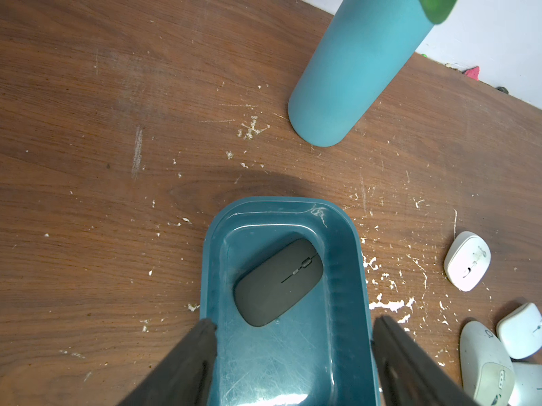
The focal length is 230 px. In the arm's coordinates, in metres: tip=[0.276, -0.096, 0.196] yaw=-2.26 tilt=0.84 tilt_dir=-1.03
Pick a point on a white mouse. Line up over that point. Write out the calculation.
White mouse: at (467, 259)
Going straight down, the gripper lands at: (236, 298)
Gap right in the picture: about 0.349 m
Gap up in the picture: about 0.044 m
Picture right, in the arm's axes = (cos(yaw), sin(yaw)) = (cos(-2.26), sin(-2.26)) = (-0.636, -0.772)
Picture up, in the arm's axes = (-sin(yaw), cos(yaw)) = (0.772, -0.636)
Move = gap right * picture right + gap up * picture up = 0.349 * (-0.636, -0.772) + 0.044 * (0.772, -0.636) = (-0.188, -0.297) m
New position = tip + move = (0.276, -0.096) + (-0.188, -0.297) = (0.088, -0.393) m
Distance to move = sqrt((-0.188)^2 + (-0.297)^2) = 0.352 m
Lined up before moving (within 0.02 m)? 0.352 >= 0.02, so no
